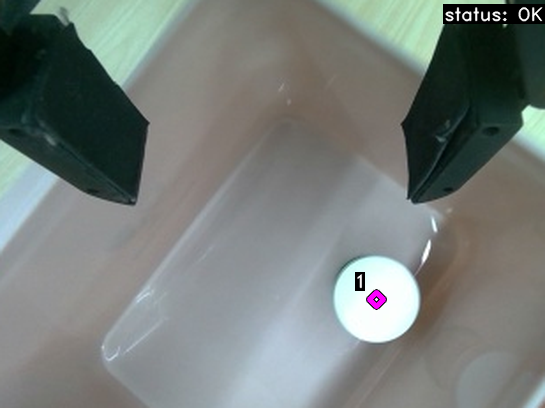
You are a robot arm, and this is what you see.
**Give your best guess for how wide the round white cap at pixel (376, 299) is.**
Approximately 4.1 centimeters.

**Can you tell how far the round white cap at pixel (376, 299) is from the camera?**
Close to 18.0 centimeters.

